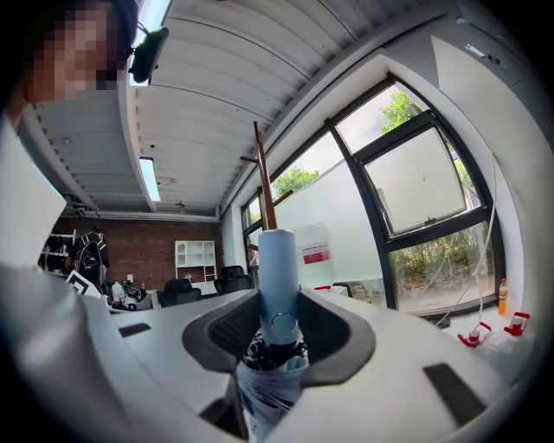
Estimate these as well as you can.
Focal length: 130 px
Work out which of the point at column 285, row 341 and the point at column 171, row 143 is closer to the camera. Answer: the point at column 285, row 341
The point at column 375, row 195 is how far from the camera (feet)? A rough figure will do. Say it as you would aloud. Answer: three feet
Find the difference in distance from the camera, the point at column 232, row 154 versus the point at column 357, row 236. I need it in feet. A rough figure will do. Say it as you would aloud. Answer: three feet
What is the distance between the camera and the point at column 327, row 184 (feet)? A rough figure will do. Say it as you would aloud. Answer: five feet
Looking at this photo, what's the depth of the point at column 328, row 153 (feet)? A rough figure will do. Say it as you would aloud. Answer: five feet
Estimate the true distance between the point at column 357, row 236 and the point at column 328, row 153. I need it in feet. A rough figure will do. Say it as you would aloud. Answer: three feet
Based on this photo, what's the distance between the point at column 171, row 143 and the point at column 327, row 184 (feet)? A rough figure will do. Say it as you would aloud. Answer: eight feet
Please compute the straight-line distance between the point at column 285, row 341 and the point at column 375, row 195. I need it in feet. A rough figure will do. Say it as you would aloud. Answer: four feet
